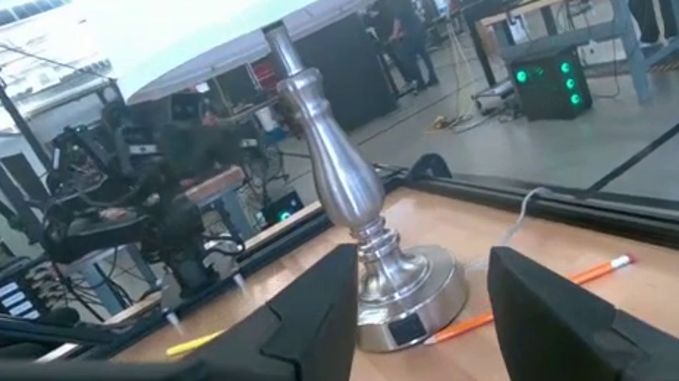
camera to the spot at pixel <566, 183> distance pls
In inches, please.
Depth: 97.5 in.
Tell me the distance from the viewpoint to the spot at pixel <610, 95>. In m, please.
Approximately 3.469 m.
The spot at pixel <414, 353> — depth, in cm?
Its depth is about 39.4 cm.
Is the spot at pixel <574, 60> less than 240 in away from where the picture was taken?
Yes
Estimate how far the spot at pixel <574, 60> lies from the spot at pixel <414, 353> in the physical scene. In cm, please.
approx 343.5 cm
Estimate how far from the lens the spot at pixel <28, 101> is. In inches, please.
152.9 in or so.
